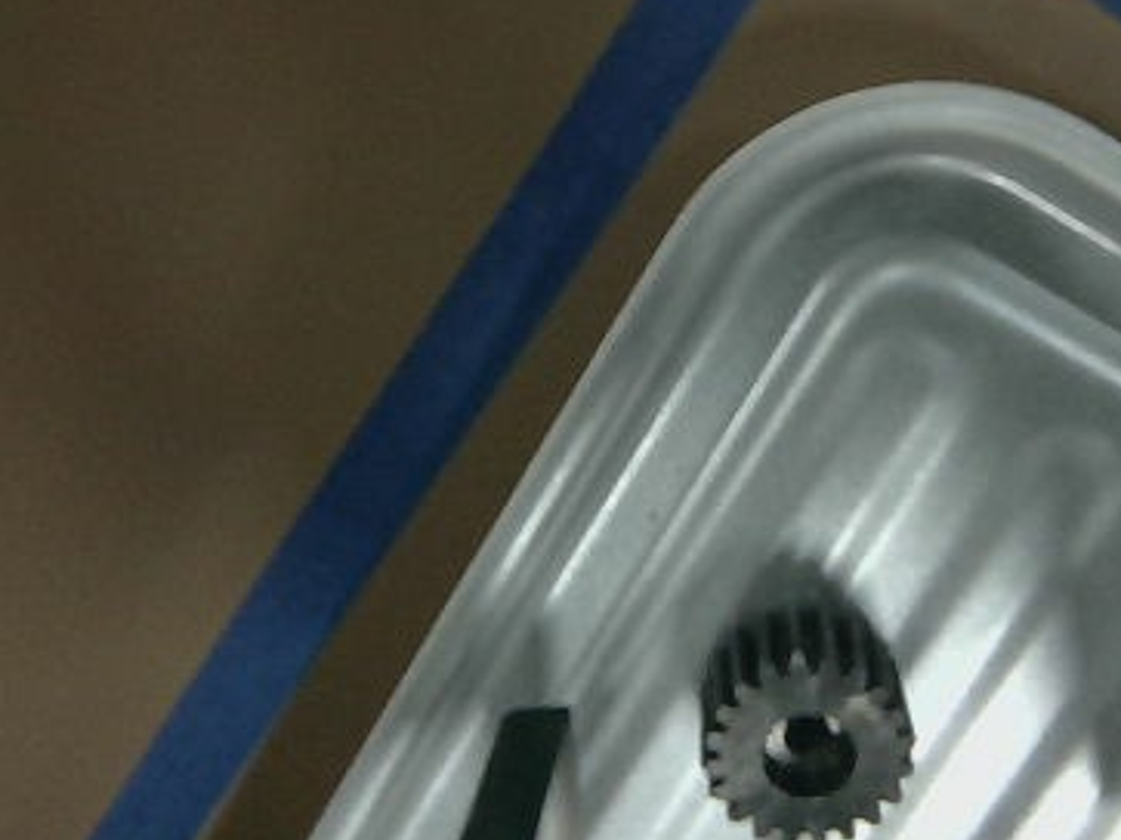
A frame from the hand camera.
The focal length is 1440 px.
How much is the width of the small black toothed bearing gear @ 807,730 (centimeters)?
2.1 centimeters
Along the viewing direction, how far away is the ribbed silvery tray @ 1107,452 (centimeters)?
15.0 centimeters
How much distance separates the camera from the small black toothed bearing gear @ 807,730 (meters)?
0.146 meters
